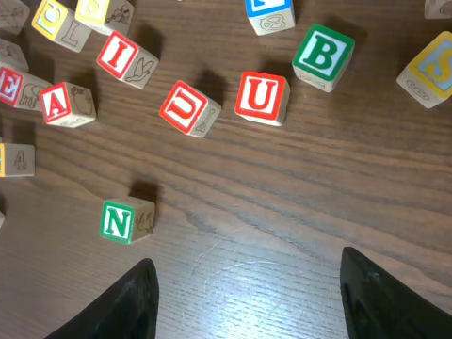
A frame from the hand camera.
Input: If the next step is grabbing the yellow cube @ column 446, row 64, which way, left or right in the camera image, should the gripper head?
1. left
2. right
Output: 2
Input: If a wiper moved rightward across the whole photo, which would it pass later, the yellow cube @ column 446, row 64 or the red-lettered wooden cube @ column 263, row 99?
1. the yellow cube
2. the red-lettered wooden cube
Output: 1
